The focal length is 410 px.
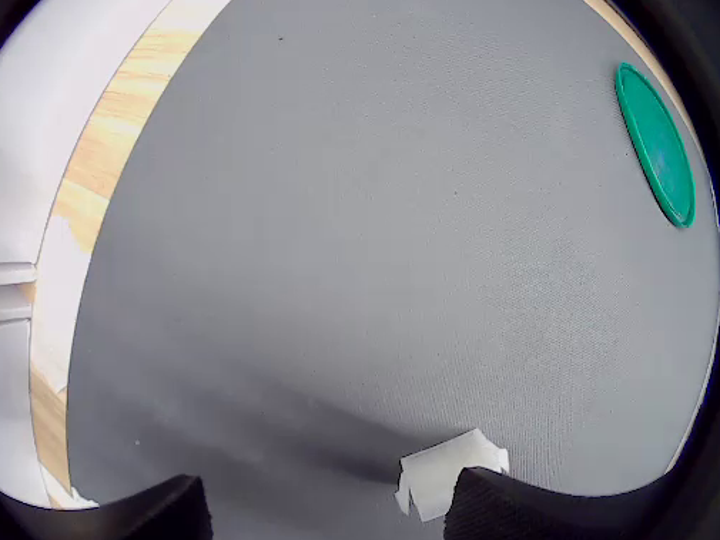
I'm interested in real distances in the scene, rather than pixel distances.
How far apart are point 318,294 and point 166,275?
43 mm

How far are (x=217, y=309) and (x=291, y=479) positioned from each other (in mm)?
54

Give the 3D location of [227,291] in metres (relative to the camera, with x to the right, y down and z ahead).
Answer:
(-0.034, 0.006, 0.102)

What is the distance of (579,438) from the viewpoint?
10.2 centimetres

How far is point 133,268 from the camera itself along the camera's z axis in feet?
0.333

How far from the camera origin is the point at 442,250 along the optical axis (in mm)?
102

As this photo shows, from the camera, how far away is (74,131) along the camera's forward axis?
9.7cm

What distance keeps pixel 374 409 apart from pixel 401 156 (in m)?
0.067

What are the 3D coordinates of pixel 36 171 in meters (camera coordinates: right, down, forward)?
(-0.107, -0.034, 0.083)

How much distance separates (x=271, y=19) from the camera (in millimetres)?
103

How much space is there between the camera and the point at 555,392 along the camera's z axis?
0.102 m

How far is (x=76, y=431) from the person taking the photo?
0.330 feet

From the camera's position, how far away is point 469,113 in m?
0.103

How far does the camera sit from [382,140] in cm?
10.2

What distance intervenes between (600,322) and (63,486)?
0.239 meters

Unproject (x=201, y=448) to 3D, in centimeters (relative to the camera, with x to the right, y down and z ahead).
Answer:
(-4.6, 5.4, 10.1)

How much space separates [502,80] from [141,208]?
0.117 meters

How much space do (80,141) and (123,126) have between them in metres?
0.023
